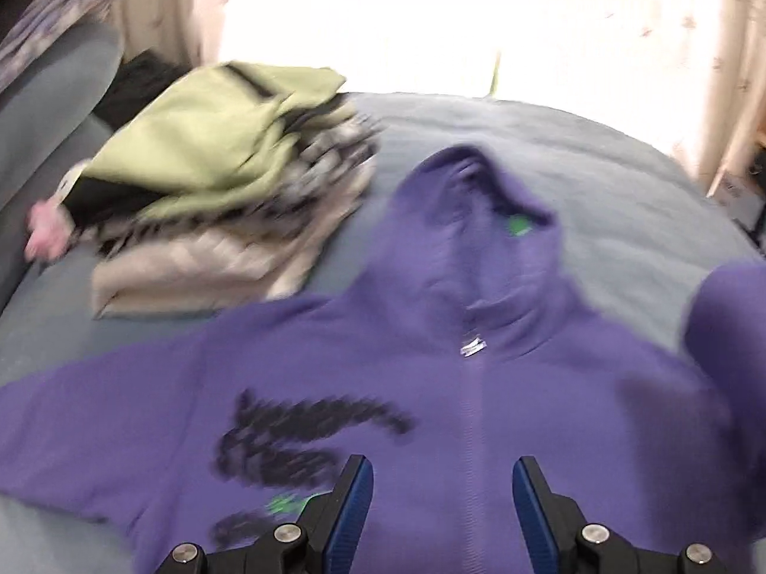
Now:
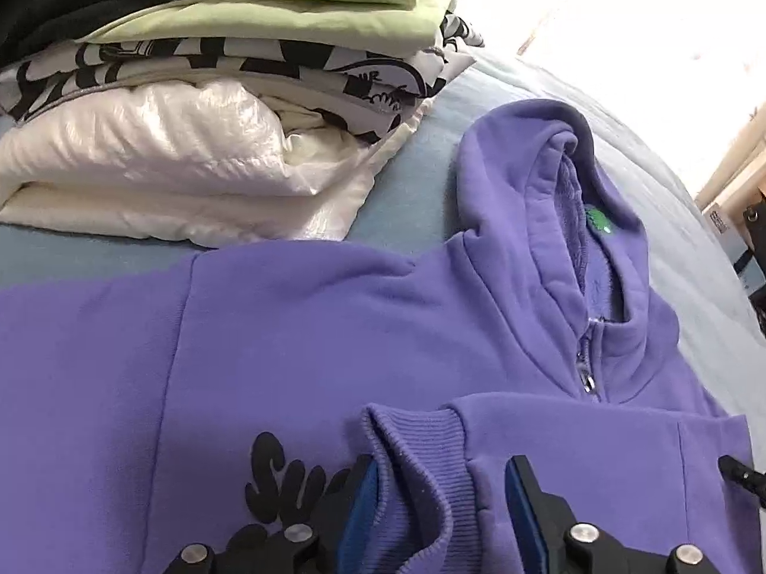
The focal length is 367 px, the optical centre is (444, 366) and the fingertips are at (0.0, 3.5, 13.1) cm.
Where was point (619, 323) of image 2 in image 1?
[495, 301]
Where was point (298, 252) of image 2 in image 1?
[257, 309]
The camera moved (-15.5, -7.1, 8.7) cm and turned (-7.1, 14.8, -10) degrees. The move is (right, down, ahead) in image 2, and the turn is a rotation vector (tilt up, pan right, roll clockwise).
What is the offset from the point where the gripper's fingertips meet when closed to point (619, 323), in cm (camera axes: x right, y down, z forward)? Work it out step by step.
In image 1: (495, 301)
Lens distortion: significant, but it mostly cancels in the depth
Corrected for the turn = (495, 301) rotated by (7.1, -14.8, 10) degrees = (415, 255)
Shift in x = 415 - 619 = -204 px
Pixels from centre = 415 - 444 = -29 px
Depth = (focal length * move right - pixels from centre * move ahead) / shift = (367 * (-15.5) - (-29) * 8.7) / (-204) = (-5688.5 - (-252.3)) / (-204) = -5436.2 / (-204) = 26.6 cm
Right of the camera ~ 13.8 cm
Down from the camera ~ -3.4 cm
Offset = (right, down, depth) - fingertips = (13.8, -3.4, 26.6) - (0.0, 3.5, 13.1) = (13.8, -6.9, 13.5) cm
Between the fingers? no
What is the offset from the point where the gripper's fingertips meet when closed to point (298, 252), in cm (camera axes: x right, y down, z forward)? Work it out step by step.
In image 1: (257, 309)
Lens distortion: too large to triangulate
Depth by eye ~ 16.8 cm
Right of the camera ~ -7.4 cm
Down from the camera ~ -5.8 cm
Offset = (right, down, depth) - fingertips = (-7.4, -5.8, 16.8) - (0.0, 3.5, 13.1) = (-7.4, -9.3, 3.7) cm
Between the fingers? no
